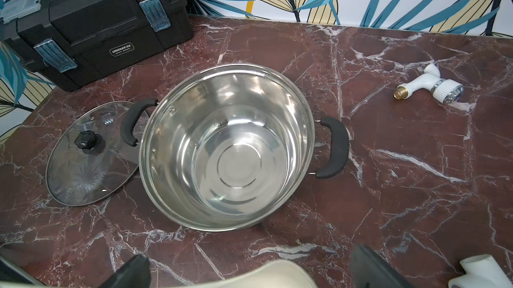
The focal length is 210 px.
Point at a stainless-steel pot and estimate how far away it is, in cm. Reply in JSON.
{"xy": [226, 150], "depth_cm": 43.1}
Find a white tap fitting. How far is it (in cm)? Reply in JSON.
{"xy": [446, 89], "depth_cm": 38.3}
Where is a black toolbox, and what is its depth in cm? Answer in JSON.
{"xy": [81, 25], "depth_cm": 49.2}
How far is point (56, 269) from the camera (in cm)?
37.2
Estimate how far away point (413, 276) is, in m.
0.293
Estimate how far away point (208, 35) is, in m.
0.623
